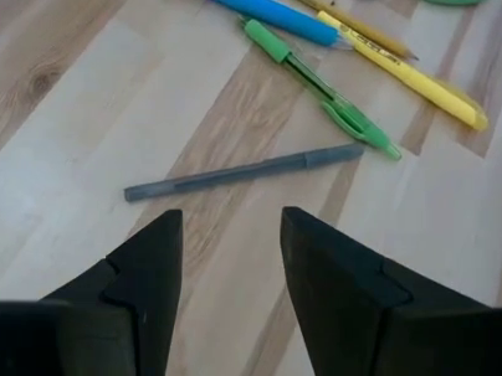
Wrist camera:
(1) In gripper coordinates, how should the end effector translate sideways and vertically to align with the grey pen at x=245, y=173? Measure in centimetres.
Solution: The gripper should go 1.8 cm to the right and 3.7 cm down.
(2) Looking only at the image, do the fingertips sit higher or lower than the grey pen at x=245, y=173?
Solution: In the image, the fingertips appear lower than the grey pen at x=245, y=173.
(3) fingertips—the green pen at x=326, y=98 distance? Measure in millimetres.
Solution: Something like 183 mm.
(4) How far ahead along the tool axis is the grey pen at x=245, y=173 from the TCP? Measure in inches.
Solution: Still 5.1 in.
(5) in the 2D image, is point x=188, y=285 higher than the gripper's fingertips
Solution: No.
